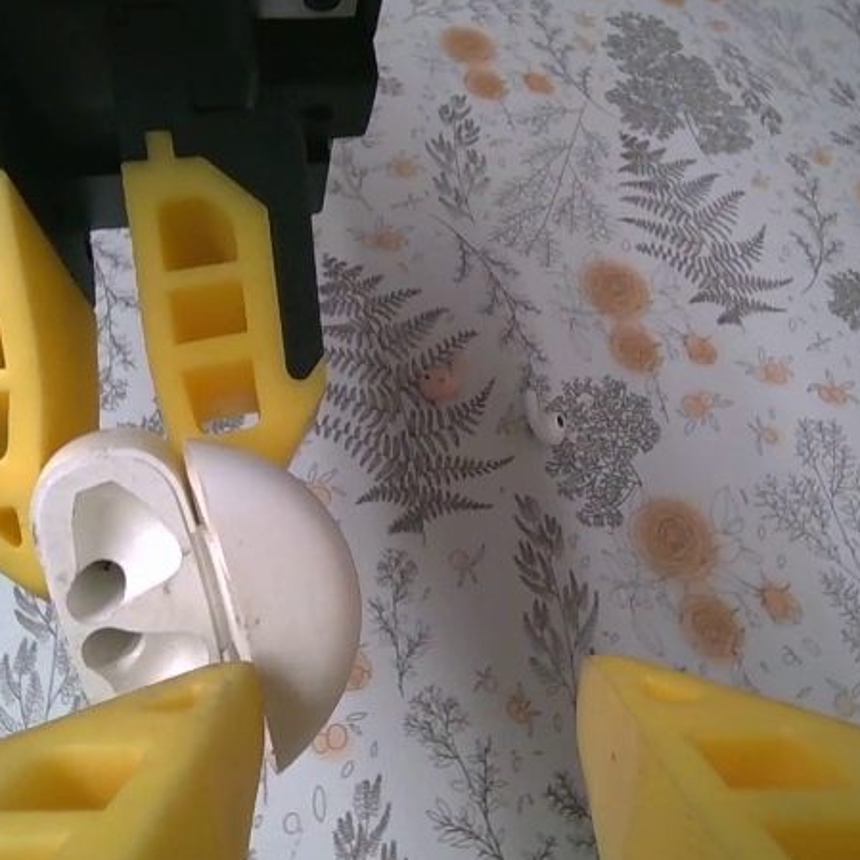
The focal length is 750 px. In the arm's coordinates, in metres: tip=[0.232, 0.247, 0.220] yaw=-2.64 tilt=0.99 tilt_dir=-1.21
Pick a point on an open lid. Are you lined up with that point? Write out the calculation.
Open lid: pixel (284, 602)
Spot straight below the gripper: (301, 801)
Error right in the picture ≈ -0.018 m
Error up in the picture ≈ 0.010 m
Picture right, in the arm's axes = (cos(yaw), sin(yaw)) = (cos(-2.64), sin(-2.64)) = (-0.877, -0.481)
Picture up, in the arm's axes = (-sin(yaw), cos(yaw)) = (0.481, -0.877)
Move = error right × picture right + error up × picture up = -0.018 × (-0.877, -0.481) + 0.010 × (0.481, -0.877) = (0.021, 0.000) m
Goal = tip + move = (0.232, 0.247) + (0.021, 0.000) = (0.253, 0.247) m
Length of the move = √(0.021² + 0.000²) = 0.021 m
Lined up (within 0.02 m)? 0.021 ≥ 0.02, so no
